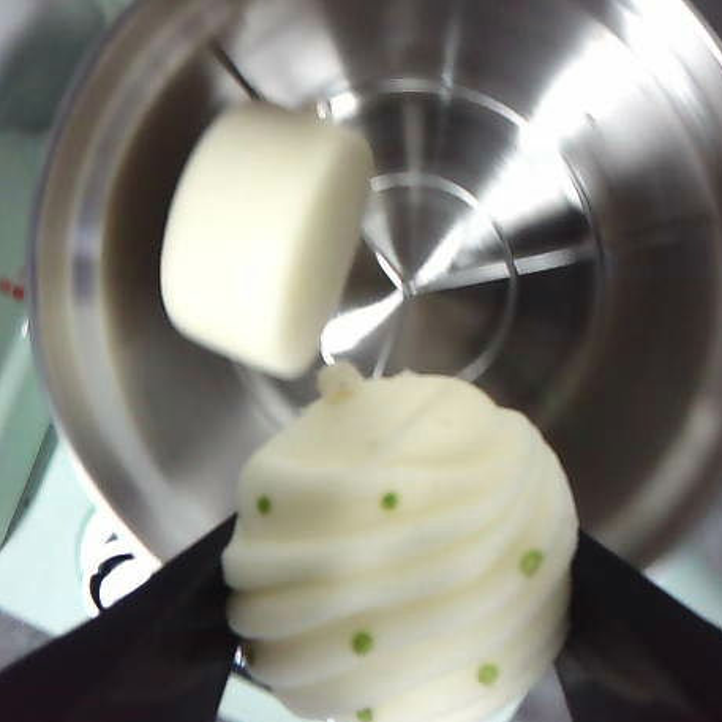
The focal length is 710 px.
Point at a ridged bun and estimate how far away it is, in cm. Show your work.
Location: (400, 552)
Edge pixels: (232, 537), (569, 581)
Size in pixels = sqrt((569 - 232)^2 + (581 - 537)^2) = 340 px
Real size: about 4.7 cm
Depth = focal length * real size / size in pixels = 710 * 4.7 / 340 = 9.8 cm
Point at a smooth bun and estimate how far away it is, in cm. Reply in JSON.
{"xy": [263, 240], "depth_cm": 15.4}
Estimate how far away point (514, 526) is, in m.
0.095
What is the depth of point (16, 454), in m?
0.224
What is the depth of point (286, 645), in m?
0.094
